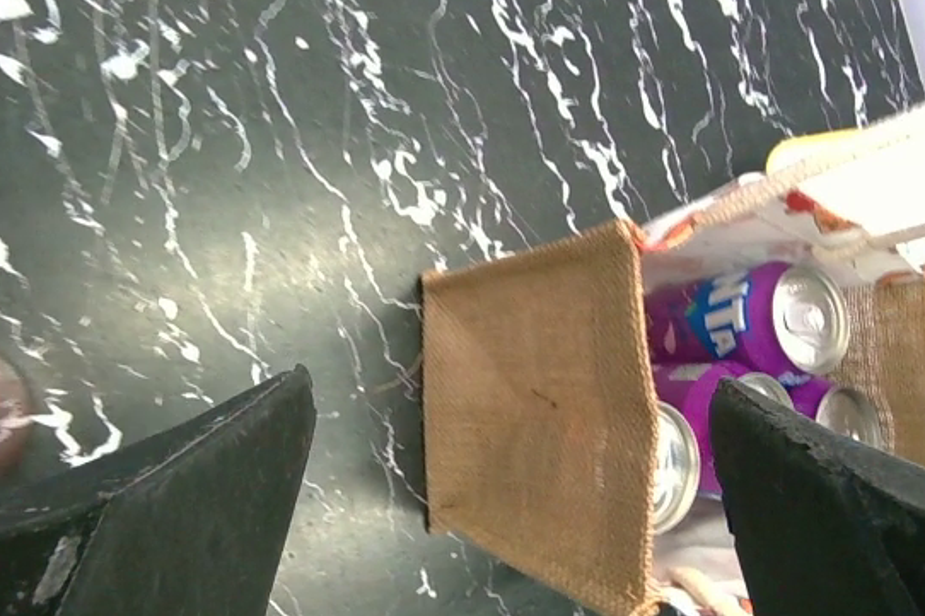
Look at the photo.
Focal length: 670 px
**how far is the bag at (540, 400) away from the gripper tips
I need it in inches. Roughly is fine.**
5

